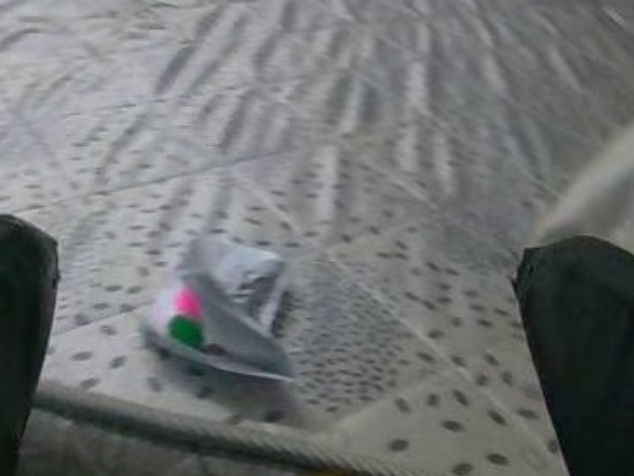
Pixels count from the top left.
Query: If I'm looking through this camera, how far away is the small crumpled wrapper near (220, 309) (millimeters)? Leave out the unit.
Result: 310
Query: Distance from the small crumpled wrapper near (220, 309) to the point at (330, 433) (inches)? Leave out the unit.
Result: 2.7
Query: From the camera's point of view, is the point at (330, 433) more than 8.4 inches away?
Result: yep
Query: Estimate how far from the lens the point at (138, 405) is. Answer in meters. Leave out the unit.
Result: 0.292
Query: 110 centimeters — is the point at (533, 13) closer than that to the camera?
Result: yep
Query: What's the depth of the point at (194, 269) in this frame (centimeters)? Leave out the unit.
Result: 32.8
